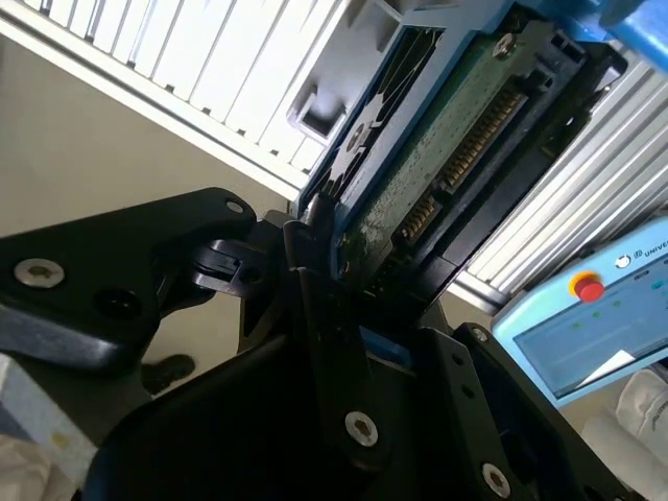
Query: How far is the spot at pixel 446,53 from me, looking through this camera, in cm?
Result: roughly 11.2 cm
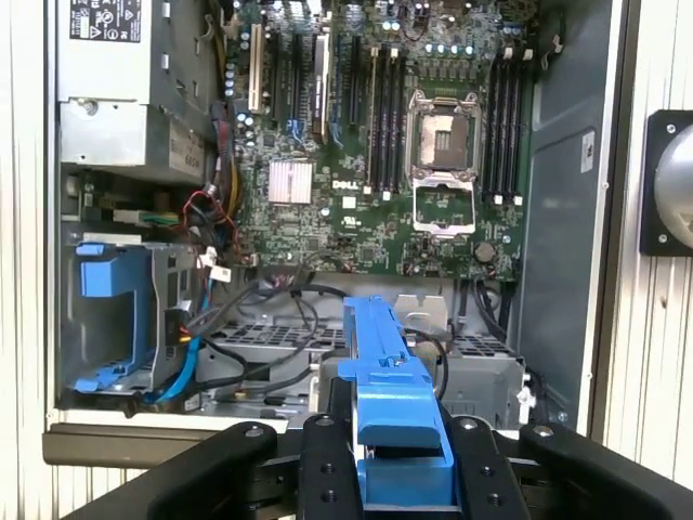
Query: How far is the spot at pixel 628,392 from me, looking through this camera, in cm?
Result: roughly 48.8 cm
